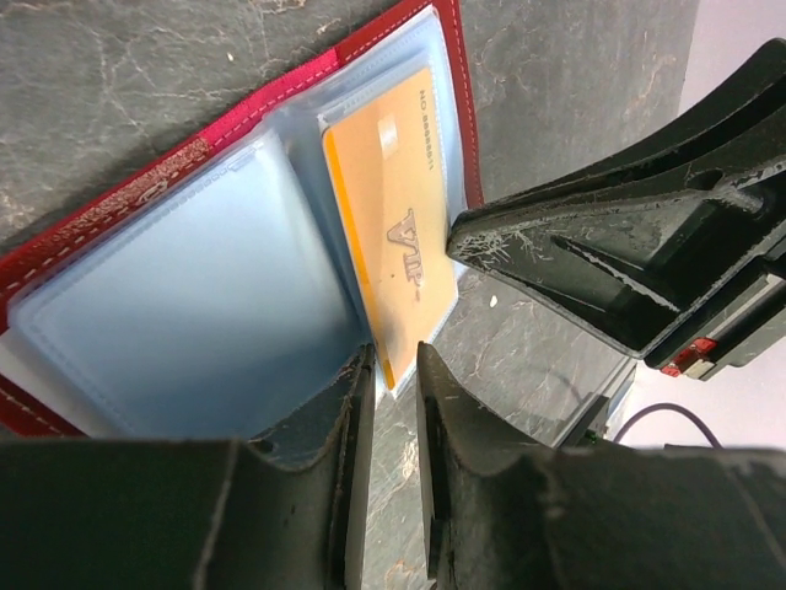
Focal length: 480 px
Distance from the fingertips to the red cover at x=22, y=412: 3.6 inches.
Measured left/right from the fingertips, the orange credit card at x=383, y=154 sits 0.1 inches left.
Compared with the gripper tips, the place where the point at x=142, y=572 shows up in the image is lower.
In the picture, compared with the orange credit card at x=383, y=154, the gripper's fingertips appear lower.
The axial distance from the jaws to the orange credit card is 1.3 inches.
